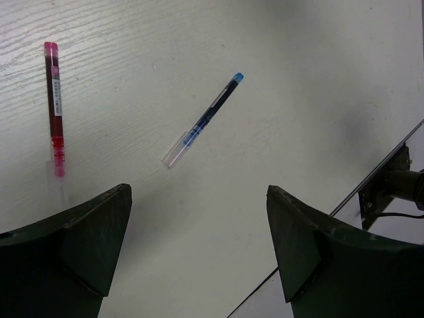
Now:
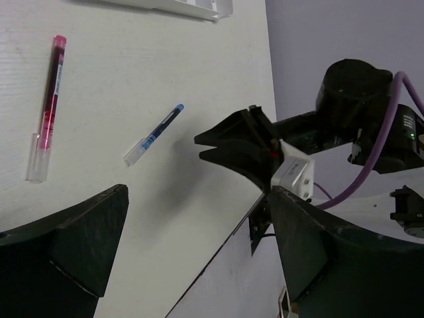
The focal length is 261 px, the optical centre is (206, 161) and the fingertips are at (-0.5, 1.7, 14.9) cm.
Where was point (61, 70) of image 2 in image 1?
[59, 85]
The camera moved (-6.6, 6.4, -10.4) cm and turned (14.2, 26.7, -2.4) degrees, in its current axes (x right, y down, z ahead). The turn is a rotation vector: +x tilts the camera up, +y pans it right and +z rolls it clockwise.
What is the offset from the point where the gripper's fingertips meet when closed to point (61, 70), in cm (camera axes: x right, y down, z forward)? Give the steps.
In image 1: (59, 85)
Lens distortion: small
With the camera's turn undone = (59, 85) rotated by (-14.2, -26.7, 2.4) degrees = (-157, 119)
Parallax in x = -157 - 61 = -218 px
Pixels from centre = -157 - 206 = -363 px
Depth = (focal length * move right - pixels from centre * move ahead) / parallax = (261 * (-6.6) - (-363) * (-10.4)) / (-218) = (-1722.6 - 3775.2) / (-218) = -5497.8 / (-218) = 25.2 cm
Right of the camera ~ -14.2 cm
Down from the camera ~ -8.9 cm
From the fingertips = (right, down, depth) - fingertips = (-14.2, -8.9, 25.2) - (-0.5, 1.7, 14.9) = (-13.7, -10.6, 10.3) cm
Is that point where the fingertips would close? no
